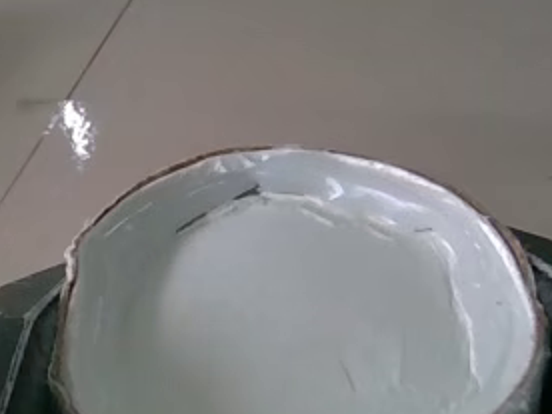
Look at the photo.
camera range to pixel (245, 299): 0.083 metres
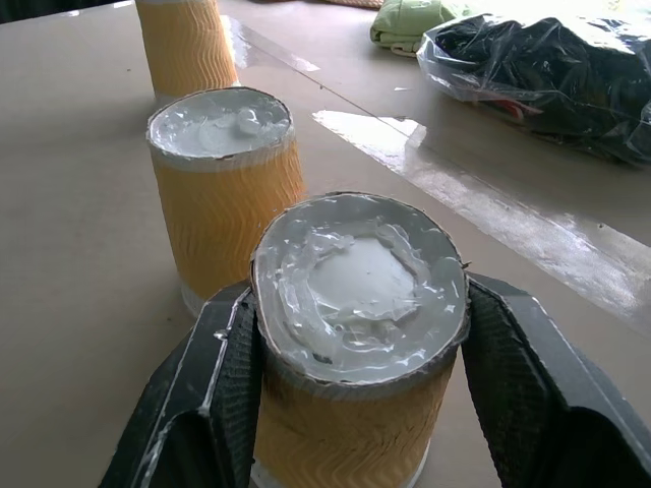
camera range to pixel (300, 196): 0.156 metres
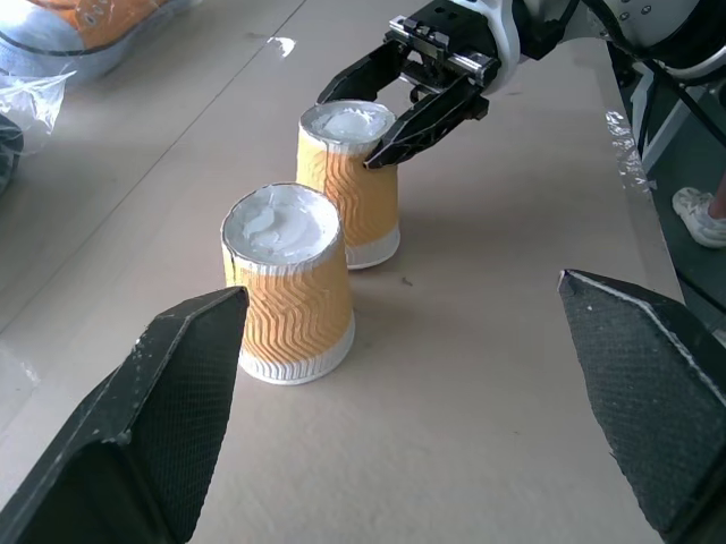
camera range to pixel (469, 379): 0.237 metres
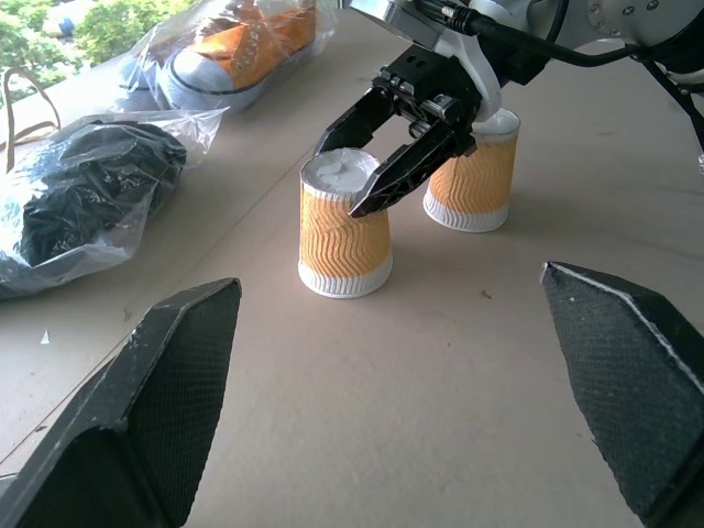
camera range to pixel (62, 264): 0.267 metres
